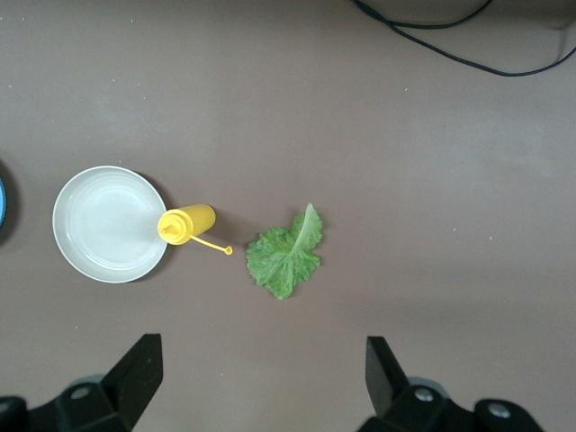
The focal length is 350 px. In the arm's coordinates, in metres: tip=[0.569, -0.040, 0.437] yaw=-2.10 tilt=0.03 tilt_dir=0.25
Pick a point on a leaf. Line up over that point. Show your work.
Leaf: at (281, 258)
Spot straight below the gripper: (287, 229)
Error right in the image ≈ -0.012 m
Error up in the image ≈ -0.049 m
Image right, in the arm's axes = (cos(yaw), sin(yaw)) = (cos(-2.10), sin(-2.10)) = (-0.505, -0.863)
Image up, in the arm's axes = (-sin(yaw), cos(yaw)) = (0.863, -0.505)
Move = error right · image right + error up · image up = -0.012 · (-0.505, -0.863) + (-0.049) · (0.863, -0.505) = (-0.036, 0.035) m
Target = tip + move = (0.569, -0.040) + (-0.036, 0.035) = (0.533, -0.005) m
Distance to move = √((-0.036)² + 0.035²) = 0.050 m
Lined up before moving (within 0.02 m)? 0.050 ≥ 0.02, so no
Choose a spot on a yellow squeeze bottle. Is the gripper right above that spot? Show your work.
Yellow squeeze bottle: at (181, 224)
Spot straight below the gripper: (287, 229)
Error right in the image ≈ -0.134 m
Error up in the image ≈ 0.026 m
Image right, in the arm's axes = (cos(yaw), sin(yaw)) = (cos(-2.10), sin(-2.10)) = (-0.505, -0.863)
Image up, in the arm's axes = (-sin(yaw), cos(yaw)) = (0.863, -0.505)
Move = error right · image right + error up · image up = -0.134 · (-0.505, -0.863) + 0.026 · (0.863, -0.505) = (0.090, 0.103) m
Target = tip + move = (0.569, -0.040) + (0.090, 0.103) = (0.659, 0.063) m
Distance to move = √(0.090² + 0.103²) = 0.137 m
Lined up (within 0.02 m)? 0.137 ≥ 0.02, so no
